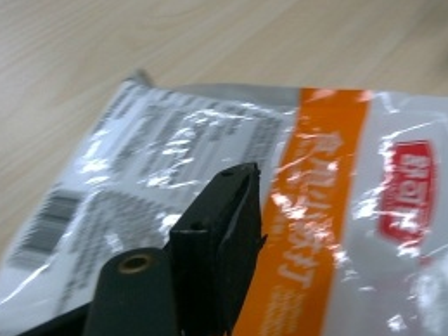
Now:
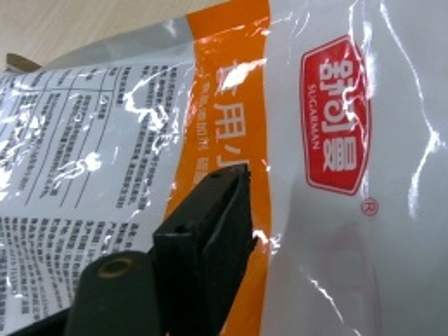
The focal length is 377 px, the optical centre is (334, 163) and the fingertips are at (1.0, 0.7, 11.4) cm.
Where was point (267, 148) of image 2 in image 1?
[348, 200]
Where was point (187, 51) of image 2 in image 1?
[291, 112]
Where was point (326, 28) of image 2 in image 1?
[411, 131]
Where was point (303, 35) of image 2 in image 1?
[392, 130]
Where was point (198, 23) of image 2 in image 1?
[306, 96]
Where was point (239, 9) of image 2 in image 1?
[343, 97]
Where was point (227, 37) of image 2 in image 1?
[329, 113]
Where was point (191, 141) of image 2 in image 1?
[282, 179]
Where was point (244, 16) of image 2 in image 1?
[346, 103]
